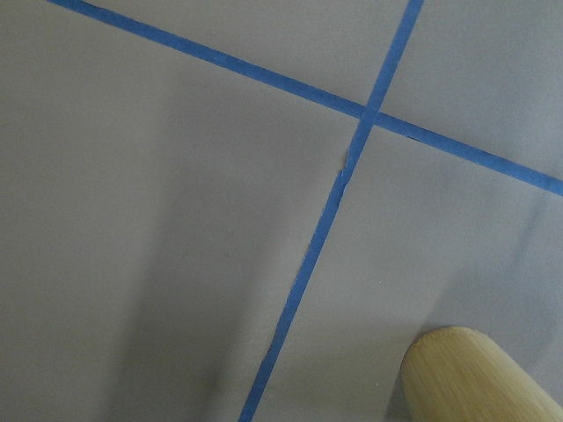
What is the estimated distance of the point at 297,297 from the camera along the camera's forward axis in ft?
1.03

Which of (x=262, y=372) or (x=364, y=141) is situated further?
(x=262, y=372)

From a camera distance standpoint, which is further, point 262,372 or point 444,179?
point 262,372

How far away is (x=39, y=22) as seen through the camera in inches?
12.32

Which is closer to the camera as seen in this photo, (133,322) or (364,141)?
(364,141)

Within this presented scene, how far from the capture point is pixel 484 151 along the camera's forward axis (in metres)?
0.29

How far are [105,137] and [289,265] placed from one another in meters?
0.17

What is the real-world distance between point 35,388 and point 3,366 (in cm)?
3.3

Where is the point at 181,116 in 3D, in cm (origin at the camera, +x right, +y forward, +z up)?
(-7.7, 31.0, 7.1)

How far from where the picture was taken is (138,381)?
1.086 feet

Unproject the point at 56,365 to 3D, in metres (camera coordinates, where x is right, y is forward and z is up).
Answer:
(-0.187, 0.335, -0.129)

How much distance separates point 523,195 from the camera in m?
0.29

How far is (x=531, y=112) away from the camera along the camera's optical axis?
28.9 cm

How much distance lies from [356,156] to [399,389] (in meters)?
0.18

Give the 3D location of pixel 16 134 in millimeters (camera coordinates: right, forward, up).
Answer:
(-211, 322, 59)

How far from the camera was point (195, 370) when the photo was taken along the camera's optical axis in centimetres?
32.6

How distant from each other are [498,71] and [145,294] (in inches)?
12.32

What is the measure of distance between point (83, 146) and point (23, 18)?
0.11 meters

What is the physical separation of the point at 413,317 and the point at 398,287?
0.03 meters

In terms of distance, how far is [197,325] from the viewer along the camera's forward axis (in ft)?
1.06

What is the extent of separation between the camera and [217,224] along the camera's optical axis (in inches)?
12.40
